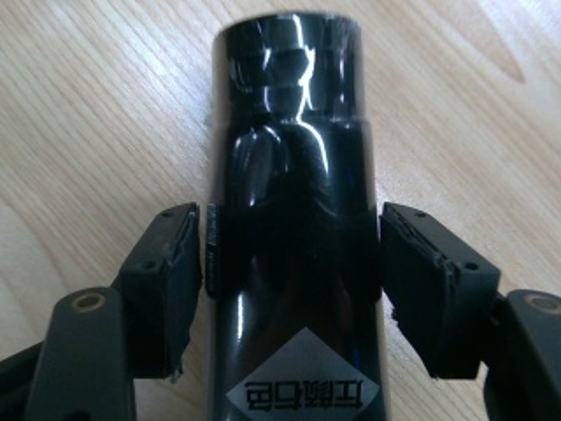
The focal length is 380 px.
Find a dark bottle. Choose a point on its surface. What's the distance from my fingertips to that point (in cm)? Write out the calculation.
Where the fingertips would meet: pixel (286, 239), depth ≈ 11.2 cm
Dark bottle: pixel (291, 274), depth ≈ 7.9 cm
Ahead = object depth − fingertip depth = 7.9 − 11.2 = -3.3 cm
Right of the fingertips ≈ -0.2 cm
Down from the fingertips ≈ 0.5 cm
Straight-line distance = √(ahead² + right² + down²) = √((-3.3)² + (-0.2)² + 0.5²) = 3.3 cm
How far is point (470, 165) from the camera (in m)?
0.123
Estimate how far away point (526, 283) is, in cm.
12.5
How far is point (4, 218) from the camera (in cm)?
10.8
